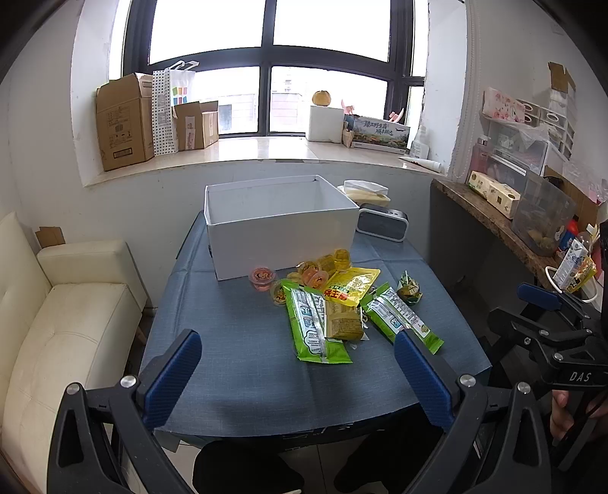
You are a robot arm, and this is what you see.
### Can you see the white box?
yes

### Which is farther out, the yellow pouch at (351,284) or the surface at (420,79)?
the surface at (420,79)

### How far do you reckon the surface at (341,149) is from the long green packet at (315,326)? A rough figure will do.
about 820 millimetres

### For this photo, is the surface at (461,247) or the surface at (287,197) closer to the camera?
the surface at (287,197)

### Point to any counter.
(235,342)

### which one is more distant the surface at (183,349) or the surface at (447,107)
the surface at (447,107)

